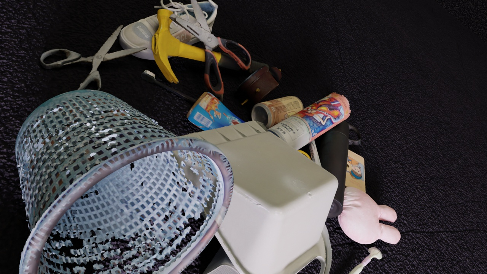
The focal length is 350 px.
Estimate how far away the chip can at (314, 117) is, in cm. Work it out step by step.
Edges: (282, 139), (348, 100)
Actual size across the view ≈ 16.2 cm
Size in pixels = √((348 - 282)² + (139 - 100)²) = 77 px
Distance from the camera = focal length · actual size / size in pixels = 350 · 16.2 / 77 = 73.6 cm
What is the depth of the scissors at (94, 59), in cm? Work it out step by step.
Edges: (40, 61), (145, 47)
Actual size across the view ≈ 18.1 cm
Size in pixels = √((145 - 40)² + (61 - 47)²) = 106 px
Distance from the camera = focal length · actual size / size in pixels = 350 · 18.1 / 106 = 59.8 cm
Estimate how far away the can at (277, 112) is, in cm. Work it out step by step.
Edges: (252, 120), (296, 96)
Actual size across the view ≈ 10.8 cm
Size in pixels = √((296 - 252)² + (120 - 96)²) = 50 px
Distance from the camera = focal length · actual size / size in pixels = 350 · 10.8 / 50 = 75.6 cm
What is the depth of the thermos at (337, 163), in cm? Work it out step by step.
Edges: (328, 130), (341, 212)
Actual size across the view ≈ 17.9 cm
Size in pixels = √((341 - 328)² + (212 - 130)²) = 83 px
Distance from the camera = focal length · actual size / size in pixels = 350 · 17.9 / 83 = 75.5 cm
